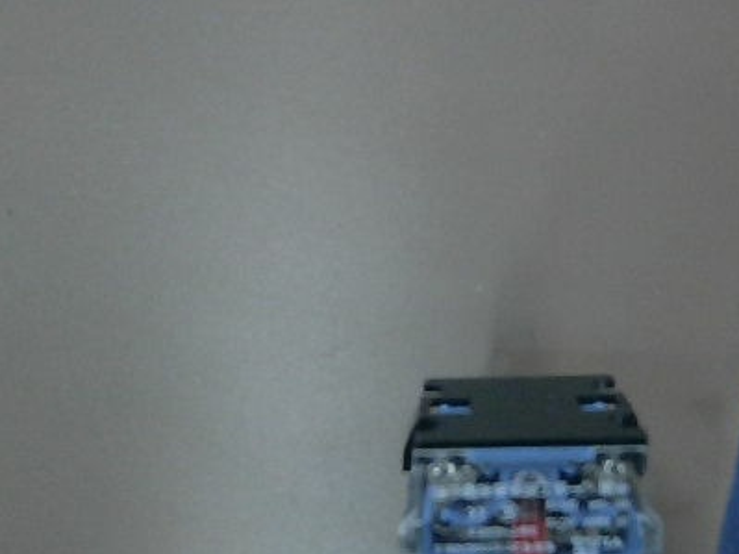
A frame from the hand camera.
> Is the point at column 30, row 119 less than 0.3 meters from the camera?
yes
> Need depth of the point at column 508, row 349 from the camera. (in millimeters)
Roughly 159 millimeters.
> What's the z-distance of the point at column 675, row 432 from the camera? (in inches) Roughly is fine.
I'd estimate 6 inches.
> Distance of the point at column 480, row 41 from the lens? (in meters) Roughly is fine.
About 0.16 meters.
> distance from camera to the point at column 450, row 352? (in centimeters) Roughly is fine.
Approximately 16 centimeters.
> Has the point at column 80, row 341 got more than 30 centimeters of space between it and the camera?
no
